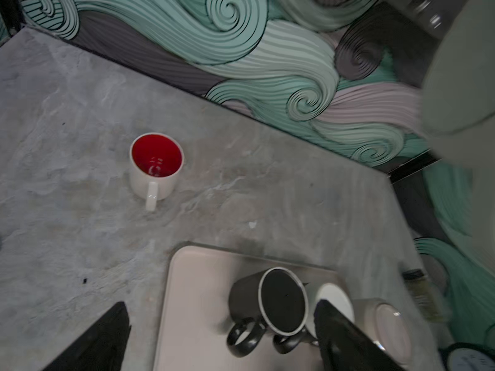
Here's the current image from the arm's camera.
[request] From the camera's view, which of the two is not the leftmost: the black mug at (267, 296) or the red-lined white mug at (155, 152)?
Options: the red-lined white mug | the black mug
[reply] the black mug
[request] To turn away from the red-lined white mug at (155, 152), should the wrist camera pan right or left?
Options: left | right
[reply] right
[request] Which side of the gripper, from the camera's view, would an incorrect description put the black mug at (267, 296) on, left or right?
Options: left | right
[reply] left
